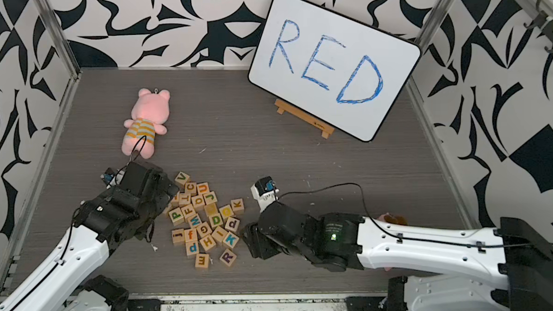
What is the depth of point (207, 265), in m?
0.804
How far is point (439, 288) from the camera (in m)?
0.581
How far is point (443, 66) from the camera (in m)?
1.089
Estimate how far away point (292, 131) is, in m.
1.061
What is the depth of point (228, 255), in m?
0.814
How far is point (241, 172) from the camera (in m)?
0.987
